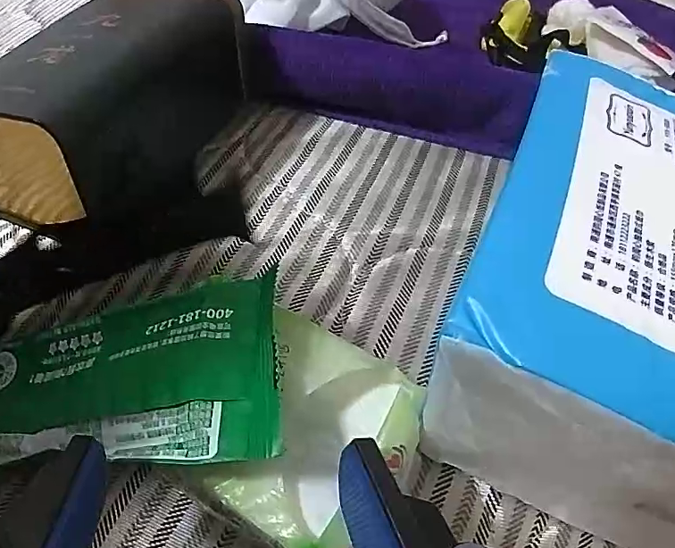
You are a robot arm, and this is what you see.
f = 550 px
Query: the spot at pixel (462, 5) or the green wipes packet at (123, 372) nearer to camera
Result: the green wipes packet at (123, 372)
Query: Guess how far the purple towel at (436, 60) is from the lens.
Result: about 8.8 inches
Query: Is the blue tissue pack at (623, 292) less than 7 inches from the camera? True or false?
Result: true
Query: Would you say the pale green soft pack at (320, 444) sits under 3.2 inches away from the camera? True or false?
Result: false
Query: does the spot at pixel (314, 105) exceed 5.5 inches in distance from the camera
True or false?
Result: true
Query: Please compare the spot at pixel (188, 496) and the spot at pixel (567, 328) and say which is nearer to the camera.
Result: the spot at pixel (567, 328)
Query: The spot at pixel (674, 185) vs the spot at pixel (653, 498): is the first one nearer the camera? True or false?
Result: false
